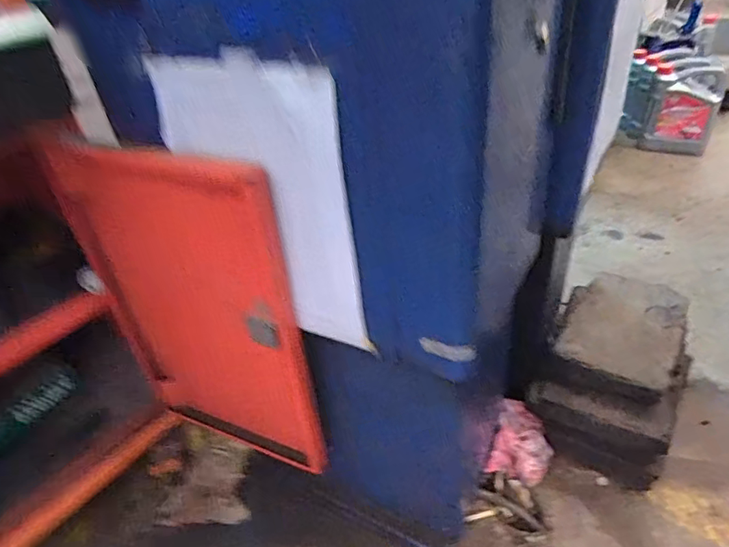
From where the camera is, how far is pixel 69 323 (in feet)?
2.15

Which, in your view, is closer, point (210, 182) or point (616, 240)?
point (210, 182)

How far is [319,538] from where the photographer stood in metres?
0.84

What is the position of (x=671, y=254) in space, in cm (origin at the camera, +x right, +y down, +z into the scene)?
(82.9, -5.0, 135.1)

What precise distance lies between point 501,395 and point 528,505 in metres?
0.19

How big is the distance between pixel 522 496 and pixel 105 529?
0.72m

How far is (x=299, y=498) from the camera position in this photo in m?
0.89

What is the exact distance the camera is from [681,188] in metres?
1.59

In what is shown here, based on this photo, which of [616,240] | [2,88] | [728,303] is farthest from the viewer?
[616,240]

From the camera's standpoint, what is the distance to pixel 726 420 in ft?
3.09

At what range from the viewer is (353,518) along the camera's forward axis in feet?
2.78

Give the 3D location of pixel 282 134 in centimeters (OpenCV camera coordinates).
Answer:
(-7.2, -12.2, 44.2)

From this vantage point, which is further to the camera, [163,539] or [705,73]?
[705,73]

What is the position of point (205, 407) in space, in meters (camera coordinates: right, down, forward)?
(-0.258, 0.218, 0.812)

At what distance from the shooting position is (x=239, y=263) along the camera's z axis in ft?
1.79

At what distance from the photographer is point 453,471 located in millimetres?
855

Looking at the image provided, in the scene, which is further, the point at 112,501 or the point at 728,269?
the point at 728,269

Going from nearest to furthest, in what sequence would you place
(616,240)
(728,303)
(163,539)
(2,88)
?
(2,88)
(163,539)
(728,303)
(616,240)

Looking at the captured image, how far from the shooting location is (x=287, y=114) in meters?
0.42

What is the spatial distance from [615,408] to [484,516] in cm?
27.8

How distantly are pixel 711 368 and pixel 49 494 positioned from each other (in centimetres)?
124.3

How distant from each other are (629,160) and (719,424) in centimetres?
106.2

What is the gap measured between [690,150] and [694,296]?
798 millimetres
